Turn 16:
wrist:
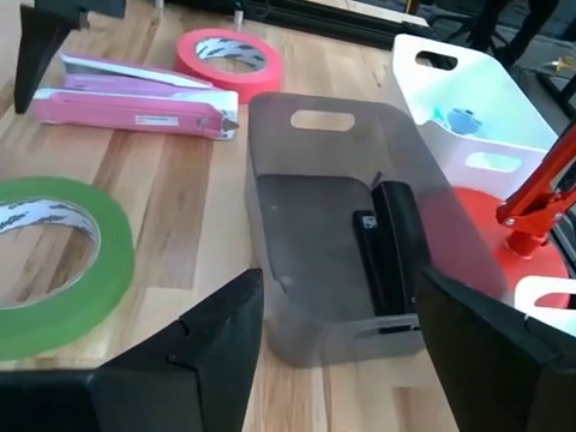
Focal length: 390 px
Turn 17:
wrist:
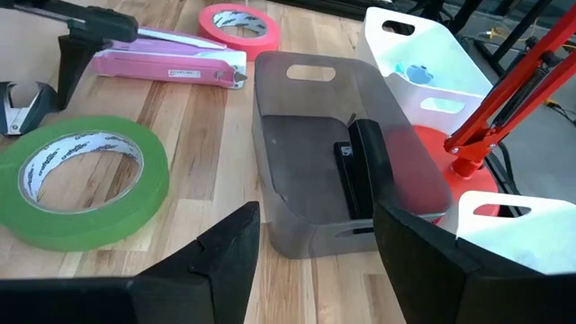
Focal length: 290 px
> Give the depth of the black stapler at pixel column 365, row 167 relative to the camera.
27.4 cm.
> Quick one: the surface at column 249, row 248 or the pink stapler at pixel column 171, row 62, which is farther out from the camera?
The pink stapler at pixel column 171, row 62.
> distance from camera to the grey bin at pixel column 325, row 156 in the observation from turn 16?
The depth is 35.9 cm.
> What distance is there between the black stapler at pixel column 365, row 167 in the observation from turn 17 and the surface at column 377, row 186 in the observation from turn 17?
roughly 2.2 cm
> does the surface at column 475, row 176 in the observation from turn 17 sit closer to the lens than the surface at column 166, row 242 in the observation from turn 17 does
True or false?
false
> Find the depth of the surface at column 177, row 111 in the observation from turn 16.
About 35.4 cm.
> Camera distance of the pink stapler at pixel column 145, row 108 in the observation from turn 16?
34.7 cm, roughly.
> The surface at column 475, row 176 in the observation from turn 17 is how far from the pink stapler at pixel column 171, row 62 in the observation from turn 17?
Somewhere around 37.2 cm.
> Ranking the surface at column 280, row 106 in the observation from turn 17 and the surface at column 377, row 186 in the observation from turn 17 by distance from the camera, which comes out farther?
My answer is the surface at column 280, row 106 in the observation from turn 17.
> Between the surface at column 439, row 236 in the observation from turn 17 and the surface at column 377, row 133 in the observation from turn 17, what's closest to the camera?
I'd say the surface at column 439, row 236 in the observation from turn 17.
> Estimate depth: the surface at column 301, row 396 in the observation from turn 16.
That's 24.0 cm.
